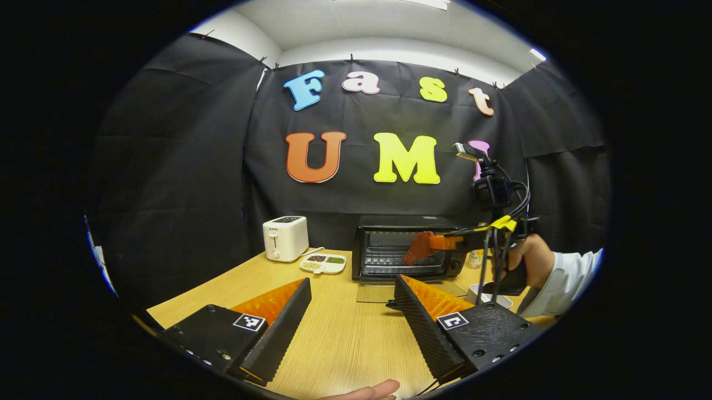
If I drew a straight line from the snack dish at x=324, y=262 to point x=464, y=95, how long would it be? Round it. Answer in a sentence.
The segment joining the snack dish at x=324, y=262 and point x=464, y=95 has a length of 1.37 meters.
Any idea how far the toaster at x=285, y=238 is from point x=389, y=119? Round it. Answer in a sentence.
The Euclidean distance from the toaster at x=285, y=238 to point x=389, y=119 measures 0.81 meters.
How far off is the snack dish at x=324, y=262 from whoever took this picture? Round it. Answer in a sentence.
In this image, the depth of the snack dish at x=324, y=262 is roughly 0.57 meters.
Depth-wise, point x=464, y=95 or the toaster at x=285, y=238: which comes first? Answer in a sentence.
Point x=464, y=95 and the toaster at x=285, y=238 differ in depth, and the closer of them is the toaster at x=285, y=238.
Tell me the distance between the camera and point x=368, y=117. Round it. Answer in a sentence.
The depth at point x=368, y=117 is 0.83 meters.
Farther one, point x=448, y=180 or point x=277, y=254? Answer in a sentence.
In this photo, of point x=448, y=180 and point x=277, y=254, the more distant one is point x=448, y=180.
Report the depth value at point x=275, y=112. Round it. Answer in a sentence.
Seen from the camera, point x=275, y=112 lies at a depth of 0.78 meters.
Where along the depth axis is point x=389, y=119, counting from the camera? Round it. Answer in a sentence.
Relative to the camera, point x=389, y=119 sits at a depth of 0.83 meters.
